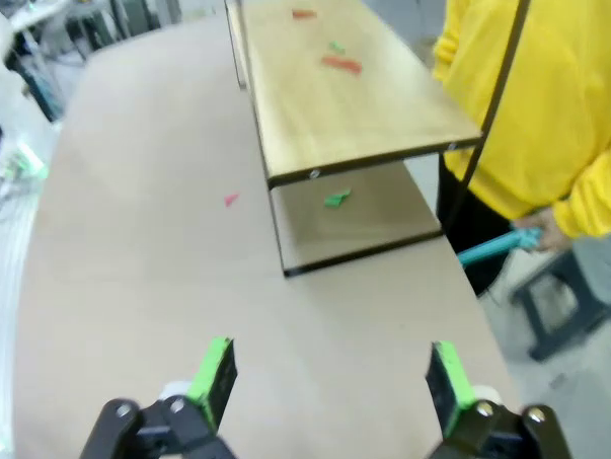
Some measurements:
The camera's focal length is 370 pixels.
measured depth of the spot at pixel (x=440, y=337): 33.6 cm
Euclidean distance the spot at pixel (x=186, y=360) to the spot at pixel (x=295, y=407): 13.3 cm
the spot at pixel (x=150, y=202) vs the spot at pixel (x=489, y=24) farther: the spot at pixel (x=150, y=202)
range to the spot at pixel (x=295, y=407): 32.6 cm
